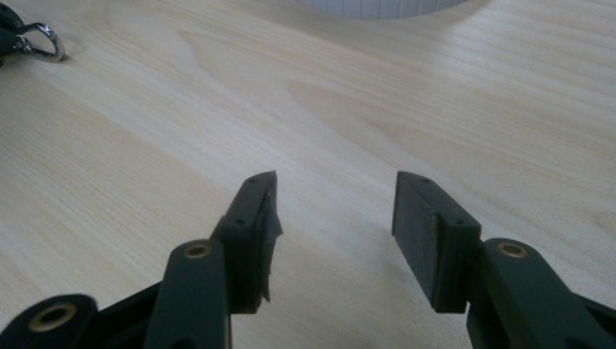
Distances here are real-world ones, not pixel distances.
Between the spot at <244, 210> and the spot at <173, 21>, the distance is 0.190 m.
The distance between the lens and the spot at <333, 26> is 0.183 m.
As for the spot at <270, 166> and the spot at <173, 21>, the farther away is the spot at <173, 21>.
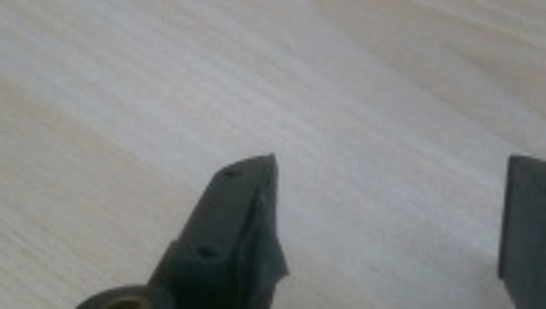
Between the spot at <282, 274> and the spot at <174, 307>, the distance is 0.066 m.
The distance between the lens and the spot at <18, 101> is 0.170 m.
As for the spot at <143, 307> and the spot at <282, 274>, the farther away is the spot at <282, 274>.
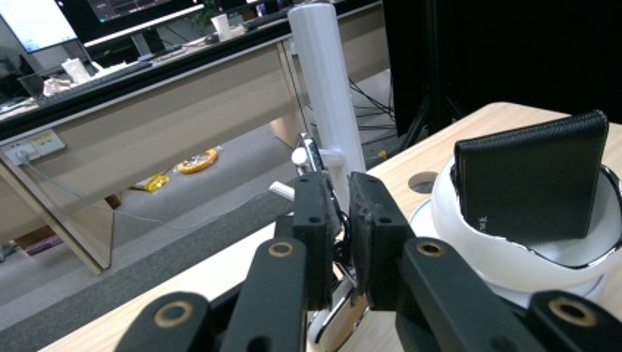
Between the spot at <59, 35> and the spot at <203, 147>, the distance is 2.000 m.
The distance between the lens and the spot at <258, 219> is 1.507 m.
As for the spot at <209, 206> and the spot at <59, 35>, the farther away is the spot at <59, 35>.
